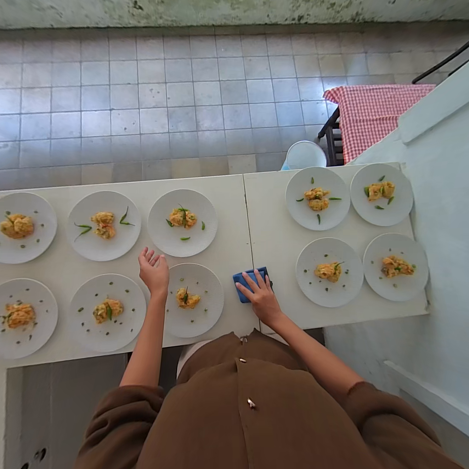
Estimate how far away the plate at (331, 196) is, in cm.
63.3
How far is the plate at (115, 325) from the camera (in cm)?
56.1
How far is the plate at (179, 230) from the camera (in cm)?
60.4
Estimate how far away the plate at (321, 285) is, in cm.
60.1
